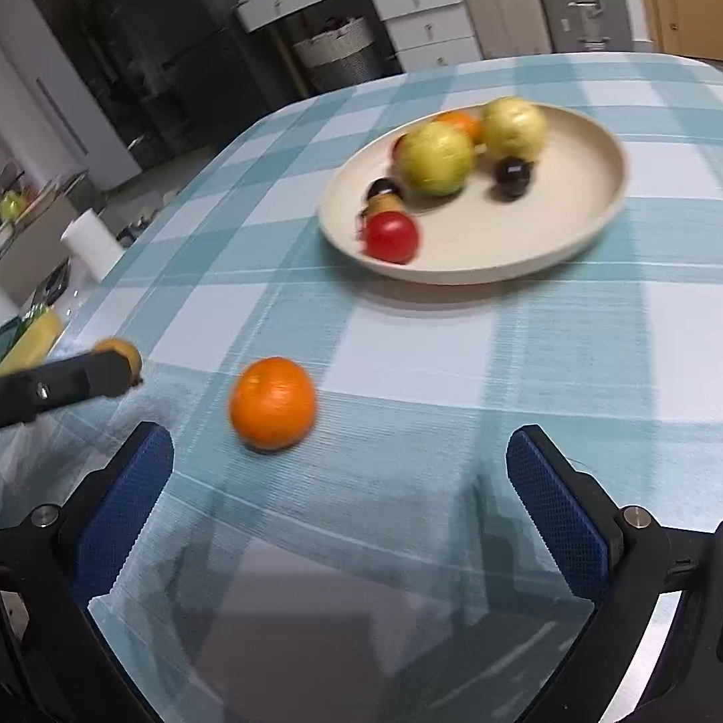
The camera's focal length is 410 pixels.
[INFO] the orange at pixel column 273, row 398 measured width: 4 cm
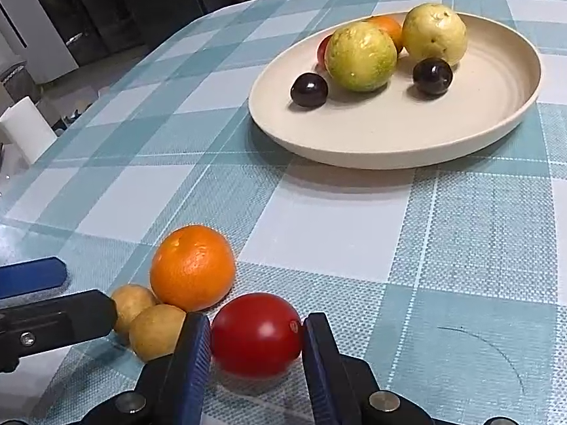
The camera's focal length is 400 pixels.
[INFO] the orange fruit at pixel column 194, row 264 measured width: 4 cm
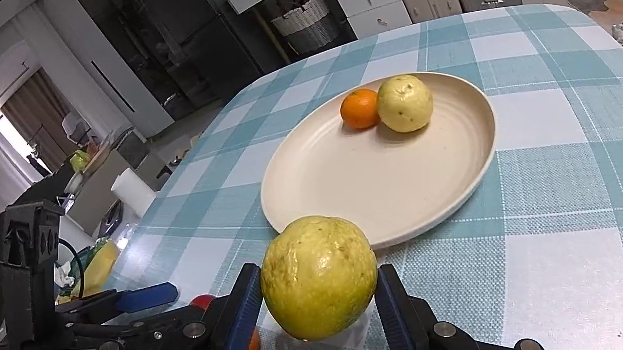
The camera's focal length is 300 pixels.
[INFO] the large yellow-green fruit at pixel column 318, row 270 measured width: 5 cm
